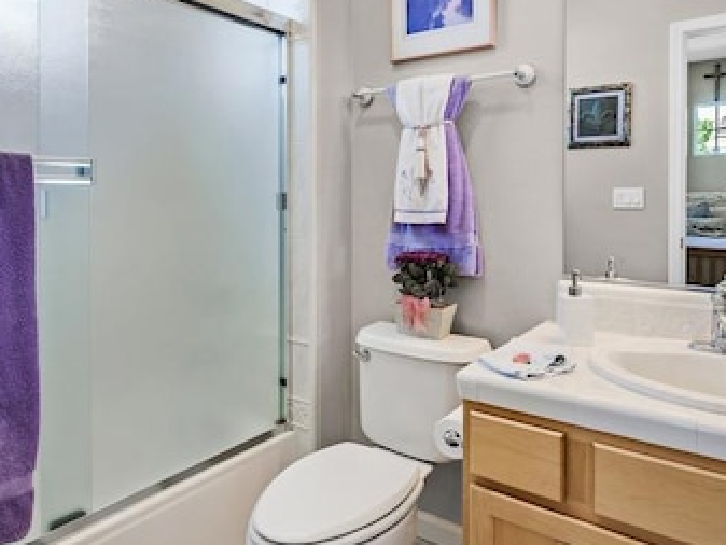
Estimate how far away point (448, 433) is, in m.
1.330
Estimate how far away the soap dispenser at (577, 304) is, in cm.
131.2
